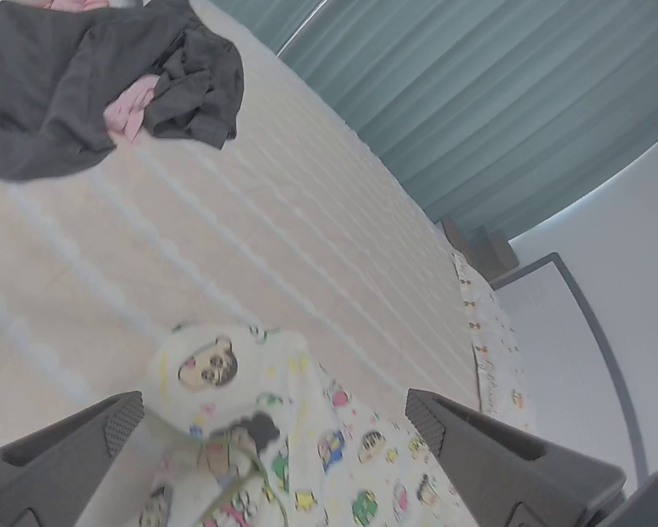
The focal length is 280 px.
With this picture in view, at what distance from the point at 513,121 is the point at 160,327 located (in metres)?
1.688

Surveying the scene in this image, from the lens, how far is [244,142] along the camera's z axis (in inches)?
17.83

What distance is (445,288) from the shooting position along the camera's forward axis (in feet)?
3.008

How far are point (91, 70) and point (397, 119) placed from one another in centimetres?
140.1

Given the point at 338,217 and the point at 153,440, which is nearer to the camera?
the point at 153,440

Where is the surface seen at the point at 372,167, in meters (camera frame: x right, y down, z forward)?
(0.163, -0.347, 1.003)

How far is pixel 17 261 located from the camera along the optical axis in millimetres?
132

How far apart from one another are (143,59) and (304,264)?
1.154ft

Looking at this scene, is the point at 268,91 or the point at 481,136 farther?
the point at 481,136

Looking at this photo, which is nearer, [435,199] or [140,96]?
[140,96]

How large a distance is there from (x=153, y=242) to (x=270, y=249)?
0.522ft

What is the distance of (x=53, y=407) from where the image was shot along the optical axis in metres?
0.118

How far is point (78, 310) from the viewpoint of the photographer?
0.161 meters

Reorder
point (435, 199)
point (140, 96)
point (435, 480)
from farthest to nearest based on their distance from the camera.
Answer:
point (435, 199)
point (435, 480)
point (140, 96)

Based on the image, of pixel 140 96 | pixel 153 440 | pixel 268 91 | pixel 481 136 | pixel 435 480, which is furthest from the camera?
pixel 481 136

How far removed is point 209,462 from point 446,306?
2.636 ft

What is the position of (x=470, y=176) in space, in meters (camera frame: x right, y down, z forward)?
(0.796, -0.467, 1.470)

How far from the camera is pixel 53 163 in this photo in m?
0.172

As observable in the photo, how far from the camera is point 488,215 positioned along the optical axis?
63.69 inches

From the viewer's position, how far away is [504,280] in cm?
142.1

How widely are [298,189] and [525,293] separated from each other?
132.0cm

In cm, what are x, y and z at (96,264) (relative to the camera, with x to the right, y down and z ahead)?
(-19.6, 0.2, 18.7)

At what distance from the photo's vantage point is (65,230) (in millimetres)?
174
